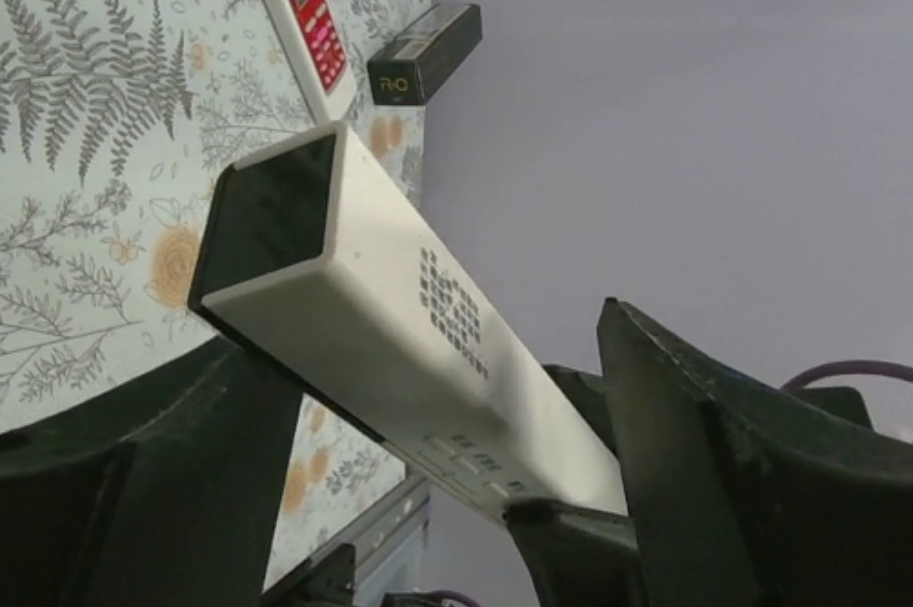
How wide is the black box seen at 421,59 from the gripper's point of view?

5.9 cm

